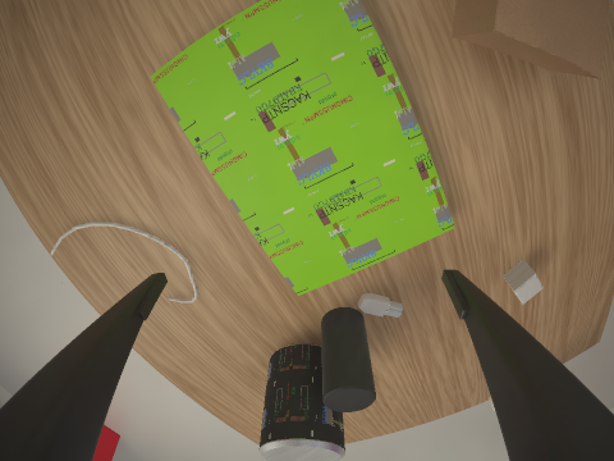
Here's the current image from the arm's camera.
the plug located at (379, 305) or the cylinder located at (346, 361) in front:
cylinder
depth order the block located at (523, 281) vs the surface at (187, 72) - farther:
block located at (523, 281)
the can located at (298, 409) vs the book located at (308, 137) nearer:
book
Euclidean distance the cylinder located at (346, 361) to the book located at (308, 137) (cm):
16
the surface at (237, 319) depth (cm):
28
